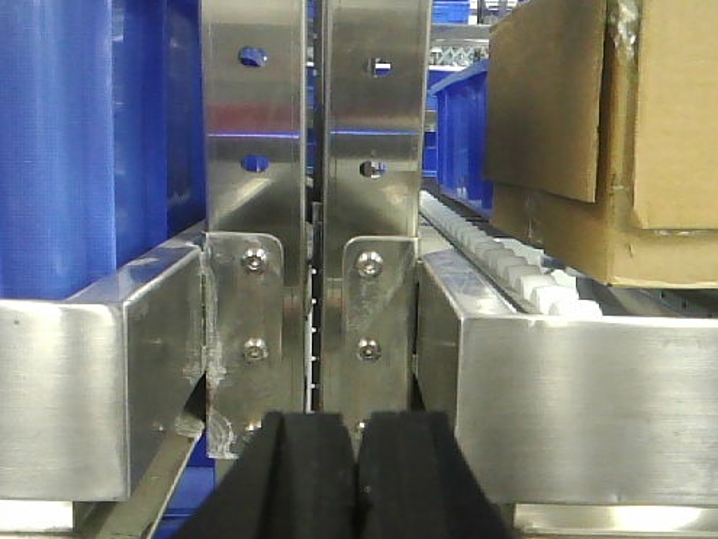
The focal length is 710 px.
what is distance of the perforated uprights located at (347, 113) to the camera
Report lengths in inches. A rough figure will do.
13

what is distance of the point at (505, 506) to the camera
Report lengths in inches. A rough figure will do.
11

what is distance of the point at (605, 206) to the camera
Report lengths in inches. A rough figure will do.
13

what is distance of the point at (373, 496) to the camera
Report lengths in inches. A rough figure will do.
3

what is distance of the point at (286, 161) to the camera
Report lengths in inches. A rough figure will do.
13

